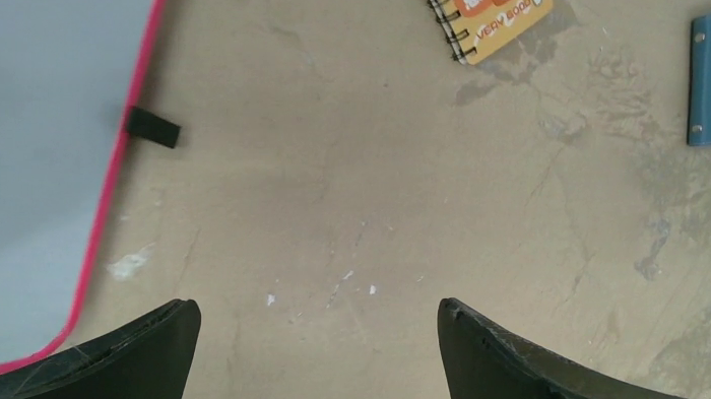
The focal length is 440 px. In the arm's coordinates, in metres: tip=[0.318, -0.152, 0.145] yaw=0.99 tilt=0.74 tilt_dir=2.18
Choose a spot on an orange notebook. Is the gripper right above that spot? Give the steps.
Orange notebook: at (486, 14)
Going straight down, the gripper lands at: (255, 242)
Error right in the picture ~ 0.147 m
Error up in the picture ~ 0.144 m
Picture right, in the arm's axes = (cos(yaw), sin(yaw)) = (cos(0.99), sin(0.99)) = (0.549, 0.836)
Picture up, in the arm's axes = (-sin(yaw), cos(yaw)) = (-0.836, 0.549)
Move = error right * picture right + error up * picture up = 0.147 * (0.549, 0.836) + 0.144 * (-0.836, 0.549) = (-0.040, 0.202) m
Goal = tip + move = (0.318, -0.152) + (-0.040, 0.202) = (0.278, 0.050) m
Distance to move = sqrt((-0.040)**2 + 0.202**2) = 0.206 m
Lined up (within 0.02 m)? 0.206 >= 0.02, so no
